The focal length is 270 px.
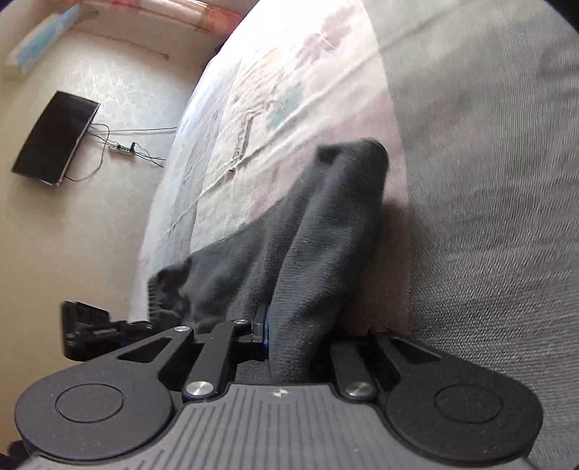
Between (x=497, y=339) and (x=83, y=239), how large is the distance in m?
1.87

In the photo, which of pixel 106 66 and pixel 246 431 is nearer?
pixel 246 431

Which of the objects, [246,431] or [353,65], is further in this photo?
[353,65]

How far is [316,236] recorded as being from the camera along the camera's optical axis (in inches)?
4.50

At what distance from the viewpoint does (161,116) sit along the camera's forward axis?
1840 mm

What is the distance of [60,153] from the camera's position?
124.1 cm

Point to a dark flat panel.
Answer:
(54, 141)

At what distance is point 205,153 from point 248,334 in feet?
1.58

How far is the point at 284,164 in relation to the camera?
24.2cm

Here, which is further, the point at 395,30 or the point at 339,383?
the point at 395,30

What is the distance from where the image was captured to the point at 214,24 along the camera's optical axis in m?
1.68

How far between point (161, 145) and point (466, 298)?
214.1cm

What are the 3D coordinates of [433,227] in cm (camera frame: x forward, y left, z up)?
(10.9, -7.0, 1.0)

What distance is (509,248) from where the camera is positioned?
7.5 cm

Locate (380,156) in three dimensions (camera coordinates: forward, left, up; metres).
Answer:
(0.113, -0.046, 0.042)

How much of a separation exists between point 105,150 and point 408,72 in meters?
2.02

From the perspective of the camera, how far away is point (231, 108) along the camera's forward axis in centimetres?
44.9

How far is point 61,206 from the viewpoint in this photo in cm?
131.0
